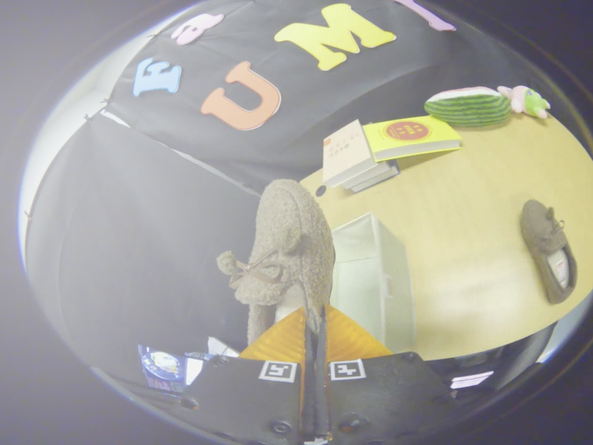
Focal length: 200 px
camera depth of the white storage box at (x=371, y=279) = 44.5 centimetres
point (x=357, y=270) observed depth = 48.9 centimetres
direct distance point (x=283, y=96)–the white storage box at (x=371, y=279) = 78.1 centimetres
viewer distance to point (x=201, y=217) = 91.9 centimetres
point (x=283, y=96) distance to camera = 63.8 centimetres
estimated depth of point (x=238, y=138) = 84.2 centimetres
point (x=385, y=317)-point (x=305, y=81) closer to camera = point (x=385, y=317)
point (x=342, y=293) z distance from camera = 48.8 centimetres
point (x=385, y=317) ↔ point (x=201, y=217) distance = 92.6 centimetres
